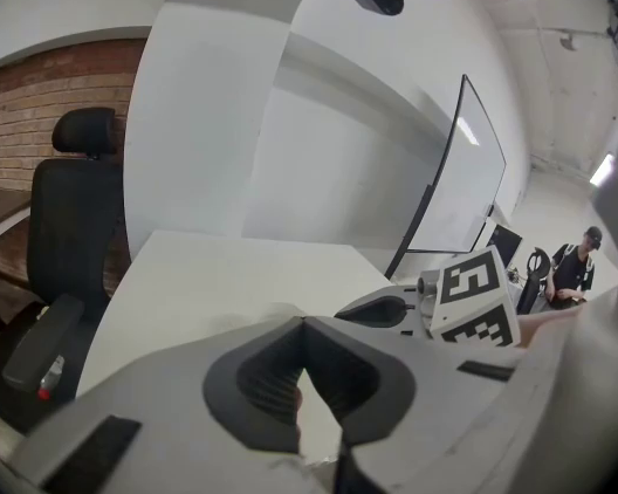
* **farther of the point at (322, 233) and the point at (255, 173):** point at (322, 233)
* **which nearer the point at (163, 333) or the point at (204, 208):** point at (163, 333)
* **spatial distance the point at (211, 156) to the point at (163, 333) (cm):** 44.7
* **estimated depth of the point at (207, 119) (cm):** 35.3
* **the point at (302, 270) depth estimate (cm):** 54.6
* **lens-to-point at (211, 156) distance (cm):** 40.9
